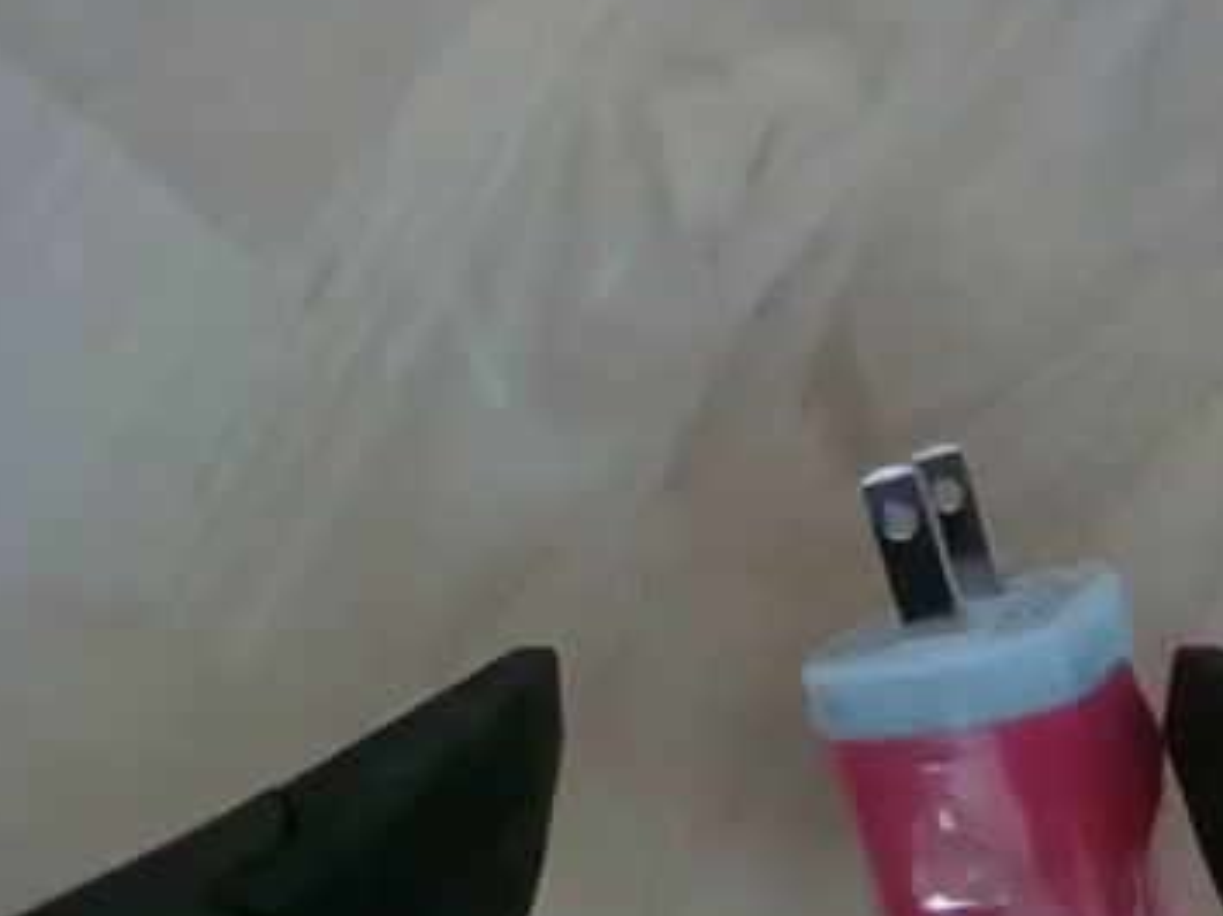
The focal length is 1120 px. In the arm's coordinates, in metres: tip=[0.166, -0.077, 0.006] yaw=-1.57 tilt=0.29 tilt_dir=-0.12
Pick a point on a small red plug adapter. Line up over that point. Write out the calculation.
Small red plug adapter: pixel (986, 817)
Going straight down, the gripper lands at: (858, 684)
Gap right in the picture ≈ 0.010 m
Gap up in the picture ≈ -0.010 m
Picture right, in the arm's axes = (cos(yaw), sin(yaw)) = (cos(-1.57), sin(-1.57)) = (0.001, -1.000)
Picture up, in the arm's axes = (-sin(yaw), cos(yaw)) = (1.000, 0.001)
Move = gap right × picture right + gap up × picture up = 0.010 × (0.001, -1.000) + (-0.010) × (1.000, 0.001) = (-0.010, -0.010) m
Goal = tip + move = (0.166, -0.077) + (-0.010, -0.010) = (0.156, -0.087) m
Distance to move = √((-0.010)² + (-0.010)²) = 0.014 m
Already lined up (within 0.02 m)? 0.014 < 0.02, so yes
